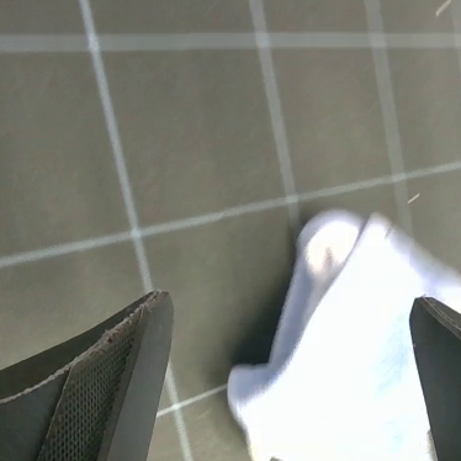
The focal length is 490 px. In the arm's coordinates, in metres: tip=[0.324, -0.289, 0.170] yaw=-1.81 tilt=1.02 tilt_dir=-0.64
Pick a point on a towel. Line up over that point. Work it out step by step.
Towel: pixel (332, 407)
Where the gripper would land: (147, 284)
Offset right in the image ≈ 0.101 m
Offset up in the image ≈ -0.076 m
Image right, in the arm's axes = (cos(yaw), sin(yaw)) = (cos(-1.81), sin(-1.81)) = (-0.237, -0.972)
Image up, in the arm's axes = (-sin(yaw), cos(yaw)) = (0.972, -0.237)
Move = offset right × image right + offset up × image up = 0.101 × (-0.237, -0.972) + (-0.076) × (0.972, -0.237) = (-0.098, -0.080) m
New position = tip + move = (0.324, -0.289) + (-0.098, -0.080) = (0.226, -0.369) m
Distance to move = √((-0.098)² + (-0.080)²) = 0.127 m
Lined up to begin with (within 0.02 m)? 0.127 ≥ 0.02, so no
